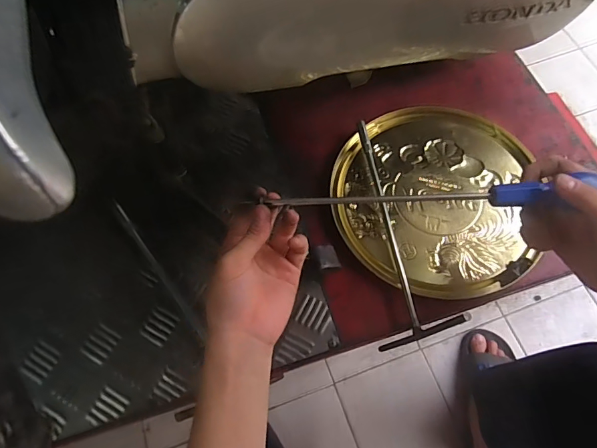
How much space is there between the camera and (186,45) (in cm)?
26.2

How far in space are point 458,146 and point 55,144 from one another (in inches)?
21.47

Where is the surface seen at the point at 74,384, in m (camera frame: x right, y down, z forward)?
(-0.241, 0.172, 0.458)

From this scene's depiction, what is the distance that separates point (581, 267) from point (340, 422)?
0.61 meters

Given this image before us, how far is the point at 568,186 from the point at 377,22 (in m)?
0.20

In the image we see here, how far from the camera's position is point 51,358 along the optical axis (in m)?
0.47

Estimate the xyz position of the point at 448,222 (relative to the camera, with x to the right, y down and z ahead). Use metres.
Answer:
(0.180, -0.001, 0.513)

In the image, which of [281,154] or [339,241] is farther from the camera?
[281,154]

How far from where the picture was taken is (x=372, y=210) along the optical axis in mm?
529

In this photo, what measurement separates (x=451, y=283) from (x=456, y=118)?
0.756ft

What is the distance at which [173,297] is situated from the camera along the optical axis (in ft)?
1.65

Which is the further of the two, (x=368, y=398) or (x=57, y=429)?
(x=368, y=398)

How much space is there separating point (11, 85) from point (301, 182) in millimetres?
474

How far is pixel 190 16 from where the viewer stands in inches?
9.80

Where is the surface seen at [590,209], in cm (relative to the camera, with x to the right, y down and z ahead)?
(22.5, -1.1, 32.8)

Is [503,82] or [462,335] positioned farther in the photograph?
[462,335]

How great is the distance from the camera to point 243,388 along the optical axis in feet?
1.13

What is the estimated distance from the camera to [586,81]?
1.12 m

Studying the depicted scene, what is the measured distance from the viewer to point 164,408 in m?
0.46

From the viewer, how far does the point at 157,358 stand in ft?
1.53

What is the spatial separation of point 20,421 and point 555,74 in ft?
4.36

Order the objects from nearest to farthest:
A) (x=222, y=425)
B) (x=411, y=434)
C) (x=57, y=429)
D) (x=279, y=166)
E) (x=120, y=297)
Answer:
(x=222, y=425) < (x=57, y=429) < (x=120, y=297) < (x=279, y=166) < (x=411, y=434)

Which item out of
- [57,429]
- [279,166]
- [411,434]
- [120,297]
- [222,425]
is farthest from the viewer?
[411,434]
